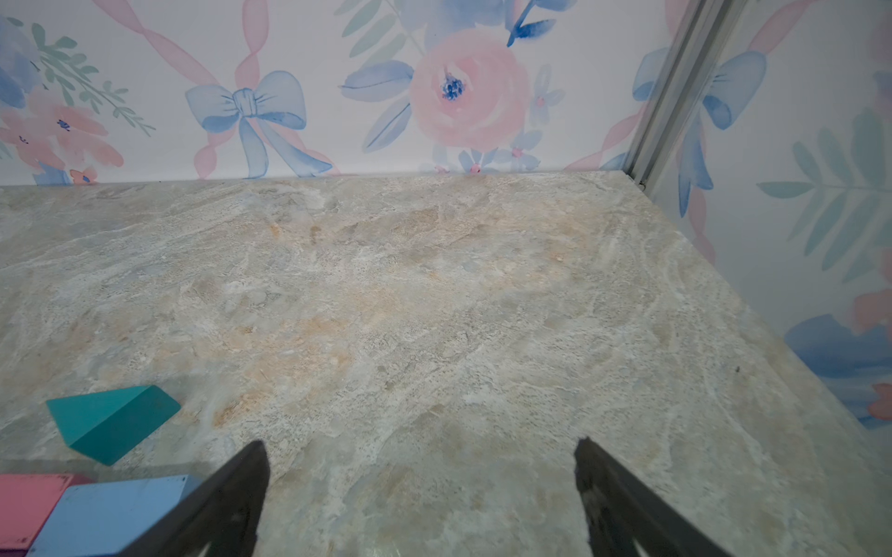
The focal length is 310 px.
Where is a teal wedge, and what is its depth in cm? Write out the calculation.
Location: (113, 421)
Opposite edges: (111, 390), (121, 457)
Size in the image = sqrt((121 - 111)**2 + (457 - 390)**2) = 68 px
Physical size ~ 3.8 cm
Depth = focal length * physical size / size in the image = 310 * 3.8 / 68 = 17.3 cm
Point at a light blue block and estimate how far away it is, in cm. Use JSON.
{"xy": [111, 511], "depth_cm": 15.1}
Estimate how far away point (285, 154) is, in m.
0.423
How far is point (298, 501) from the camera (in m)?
0.164
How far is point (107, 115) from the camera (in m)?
0.387
